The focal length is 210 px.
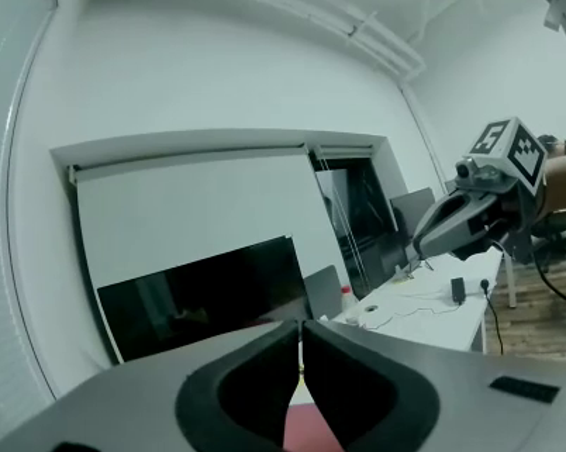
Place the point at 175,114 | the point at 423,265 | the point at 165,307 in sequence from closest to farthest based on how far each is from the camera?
the point at 165,307
the point at 175,114
the point at 423,265

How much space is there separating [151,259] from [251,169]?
0.664 m

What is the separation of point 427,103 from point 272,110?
8.441 feet

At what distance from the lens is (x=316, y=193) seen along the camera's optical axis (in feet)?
4.305

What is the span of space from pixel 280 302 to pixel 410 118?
8.973 ft

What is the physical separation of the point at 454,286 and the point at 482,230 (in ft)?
2.215

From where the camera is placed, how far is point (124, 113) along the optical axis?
728 mm

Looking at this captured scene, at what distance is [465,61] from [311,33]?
202.0 centimetres

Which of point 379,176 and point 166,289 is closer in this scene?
point 166,289

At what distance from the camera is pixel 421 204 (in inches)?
46.73

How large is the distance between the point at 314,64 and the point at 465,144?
84.85 inches

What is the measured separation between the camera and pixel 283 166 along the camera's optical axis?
1.243 meters

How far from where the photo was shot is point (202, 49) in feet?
3.213

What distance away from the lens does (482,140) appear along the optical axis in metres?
0.189

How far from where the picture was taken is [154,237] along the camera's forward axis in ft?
2.754

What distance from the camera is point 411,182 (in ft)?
5.632

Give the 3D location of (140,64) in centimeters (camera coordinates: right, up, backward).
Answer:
(-72.7, 78.7, -79.1)

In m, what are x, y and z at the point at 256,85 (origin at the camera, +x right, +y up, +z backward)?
(-0.166, 0.826, -1.106)

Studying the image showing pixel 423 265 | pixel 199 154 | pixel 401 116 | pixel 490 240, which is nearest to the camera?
pixel 490 240

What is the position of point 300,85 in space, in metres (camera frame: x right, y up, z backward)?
(0.107, 0.977, -1.295)

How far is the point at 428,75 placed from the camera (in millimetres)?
2121

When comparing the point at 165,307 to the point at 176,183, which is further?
the point at 176,183

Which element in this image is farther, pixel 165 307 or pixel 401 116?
pixel 401 116
